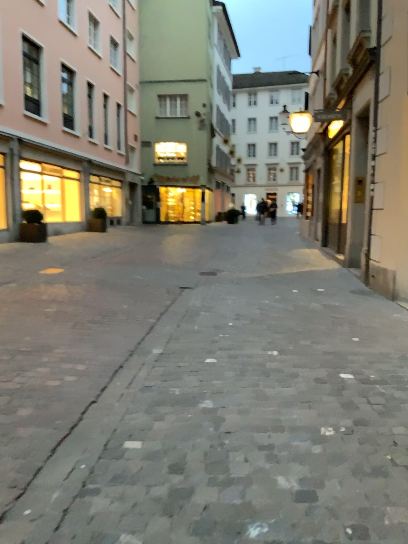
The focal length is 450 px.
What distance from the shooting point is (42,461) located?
2.22 m

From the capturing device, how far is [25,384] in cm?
309

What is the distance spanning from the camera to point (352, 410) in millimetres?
2729

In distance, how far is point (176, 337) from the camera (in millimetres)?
4227

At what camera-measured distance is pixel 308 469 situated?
212 centimetres

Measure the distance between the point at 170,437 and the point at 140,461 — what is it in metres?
0.26

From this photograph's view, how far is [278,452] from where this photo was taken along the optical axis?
7.47ft

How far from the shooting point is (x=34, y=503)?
1913 millimetres

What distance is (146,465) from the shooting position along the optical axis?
7.17ft

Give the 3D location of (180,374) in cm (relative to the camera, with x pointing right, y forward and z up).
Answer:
(-17, 335, -80)

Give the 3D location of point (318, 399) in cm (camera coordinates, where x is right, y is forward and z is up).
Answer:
(74, 289, -85)

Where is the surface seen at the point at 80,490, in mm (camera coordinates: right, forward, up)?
(-541, 1998, -994)

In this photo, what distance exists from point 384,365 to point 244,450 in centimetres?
163

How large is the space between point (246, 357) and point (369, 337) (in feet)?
4.06

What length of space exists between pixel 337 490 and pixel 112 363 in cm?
207

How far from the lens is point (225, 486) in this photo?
2.00 metres
